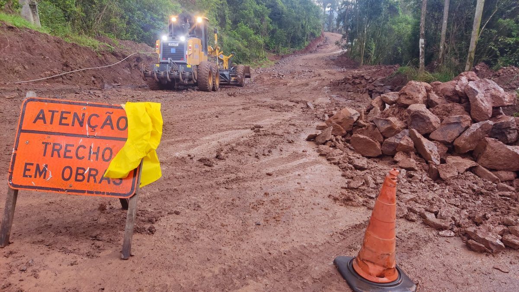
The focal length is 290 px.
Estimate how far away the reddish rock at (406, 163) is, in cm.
493.8
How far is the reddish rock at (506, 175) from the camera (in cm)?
452.0
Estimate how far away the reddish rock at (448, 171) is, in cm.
461.3
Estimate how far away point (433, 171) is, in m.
4.691
